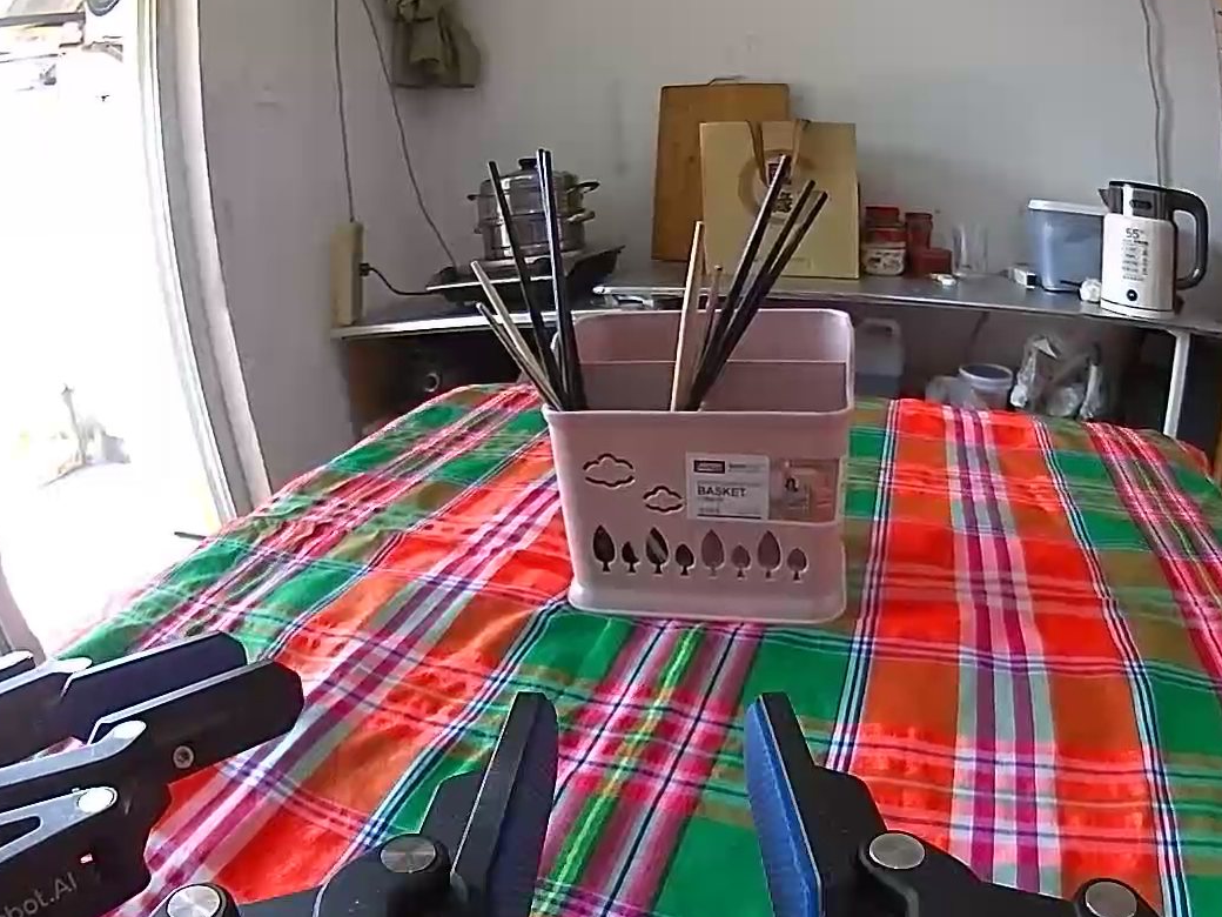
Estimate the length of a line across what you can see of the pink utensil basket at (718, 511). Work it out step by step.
Actual size ≈ 13.9 cm
Edges: (555, 465), (845, 465)
Size in pixels = 845 - 555 = 290 px
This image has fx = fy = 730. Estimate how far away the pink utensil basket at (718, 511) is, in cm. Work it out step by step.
Depth = focal length × actual size / size in pixels = 730 × 13.9 / 290 = 35.0 cm
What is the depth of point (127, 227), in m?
1.25
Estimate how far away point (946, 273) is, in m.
1.39
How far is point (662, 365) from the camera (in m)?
0.36
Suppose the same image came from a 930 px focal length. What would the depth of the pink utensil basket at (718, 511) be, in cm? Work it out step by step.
Depth = focal length × actual size / size in pixels = 930 × 13.9 / 290 = 44.6 cm
